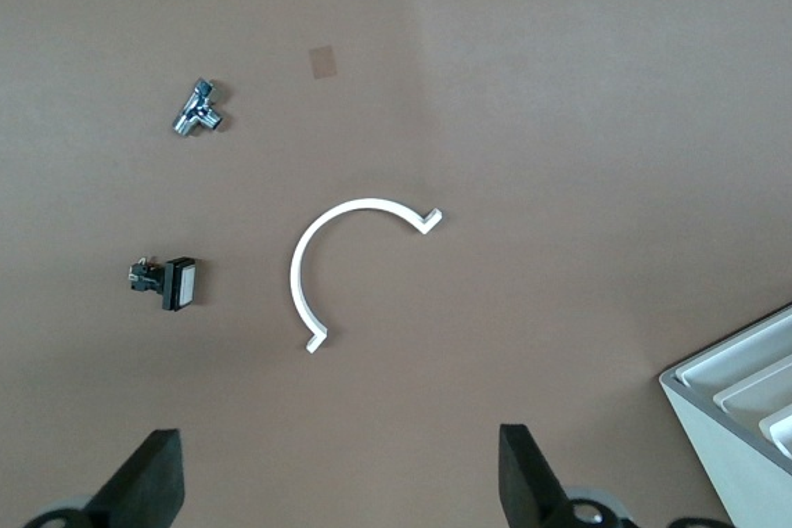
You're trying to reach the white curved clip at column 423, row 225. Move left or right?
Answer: right
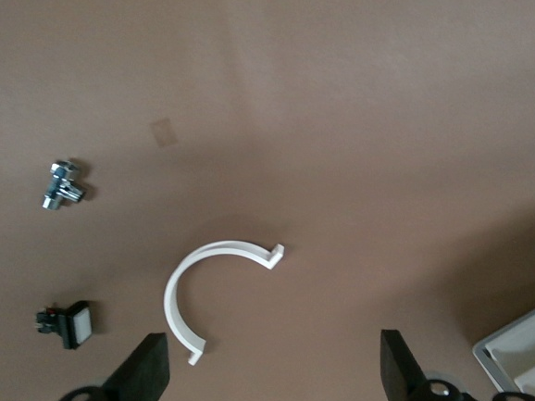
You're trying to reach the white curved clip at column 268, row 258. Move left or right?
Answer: left
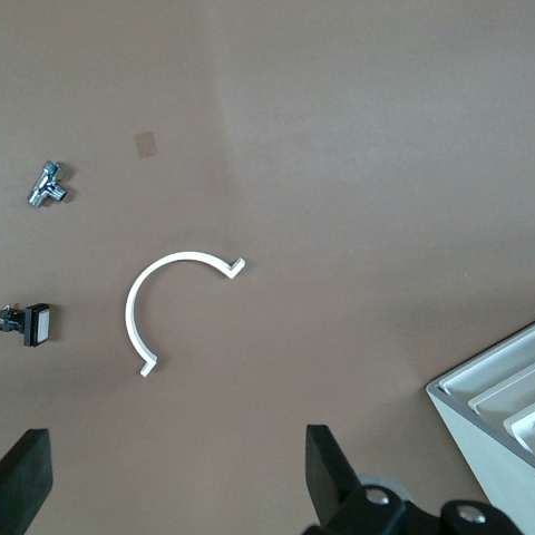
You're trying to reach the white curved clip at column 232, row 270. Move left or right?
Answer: right
